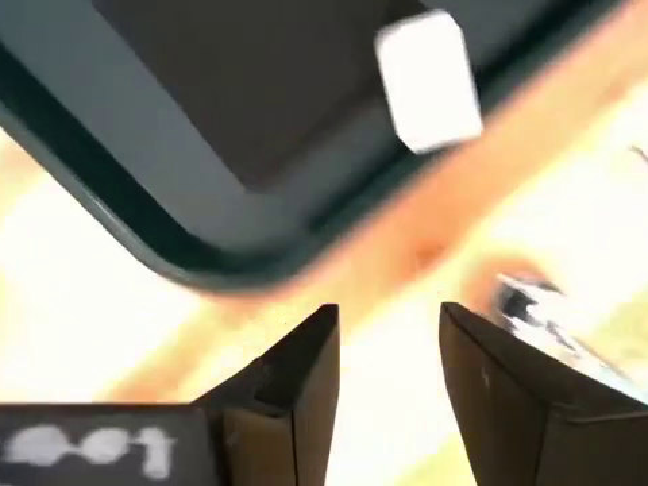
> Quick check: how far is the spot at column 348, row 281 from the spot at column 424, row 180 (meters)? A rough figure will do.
My estimate is 0.07 meters.
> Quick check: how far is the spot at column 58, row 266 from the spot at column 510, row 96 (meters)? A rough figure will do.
My estimate is 0.26 meters.
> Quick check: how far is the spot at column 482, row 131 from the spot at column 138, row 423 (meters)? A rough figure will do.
My estimate is 0.22 meters.
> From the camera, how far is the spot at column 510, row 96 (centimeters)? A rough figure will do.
It's about 20 centimeters away.
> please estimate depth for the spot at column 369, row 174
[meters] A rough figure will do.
That's 0.22 meters.
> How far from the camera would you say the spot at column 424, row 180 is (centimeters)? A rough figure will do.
It's about 23 centimeters away.
